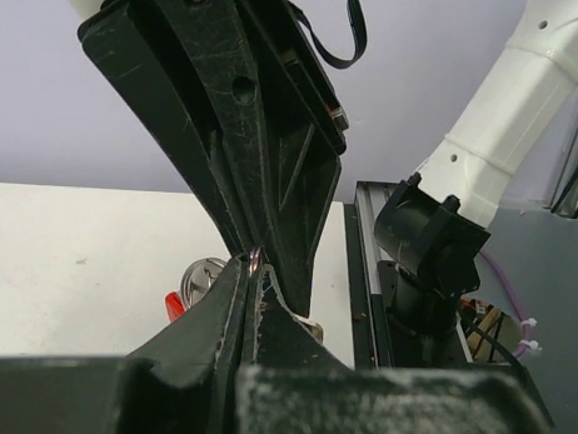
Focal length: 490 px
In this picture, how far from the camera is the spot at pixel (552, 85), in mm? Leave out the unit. 384
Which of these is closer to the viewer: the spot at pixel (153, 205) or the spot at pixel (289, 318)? spot at pixel (289, 318)
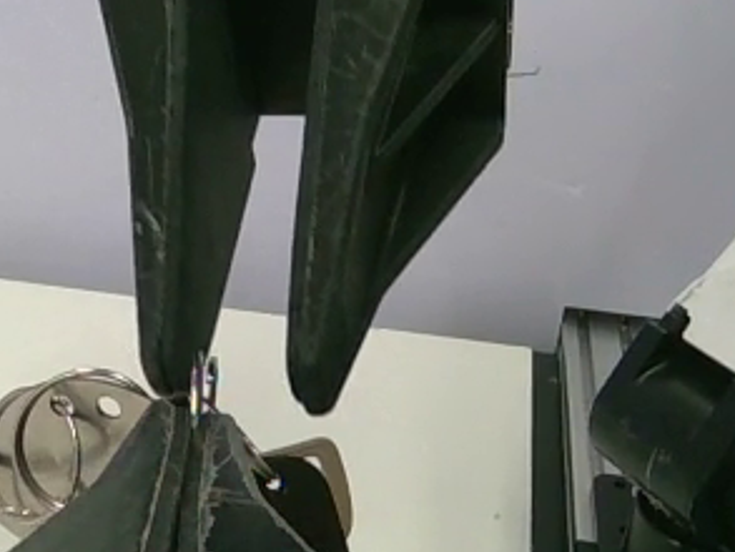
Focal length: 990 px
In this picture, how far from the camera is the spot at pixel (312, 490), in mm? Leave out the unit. 157
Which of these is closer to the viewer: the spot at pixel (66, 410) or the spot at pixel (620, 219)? spot at pixel (66, 410)
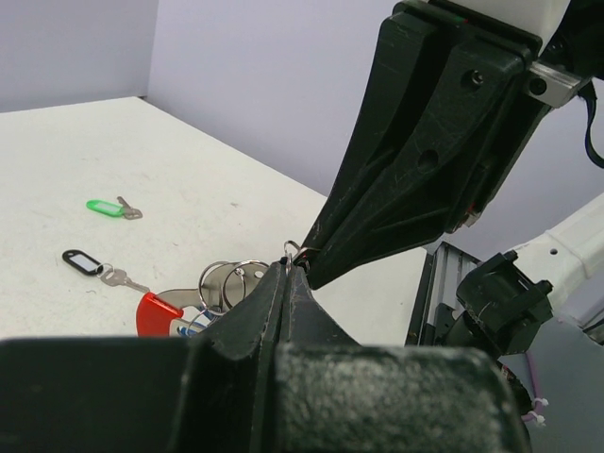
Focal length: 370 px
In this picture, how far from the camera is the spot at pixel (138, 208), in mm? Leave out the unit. 507
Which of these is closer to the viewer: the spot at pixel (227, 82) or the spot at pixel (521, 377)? spot at pixel (521, 377)
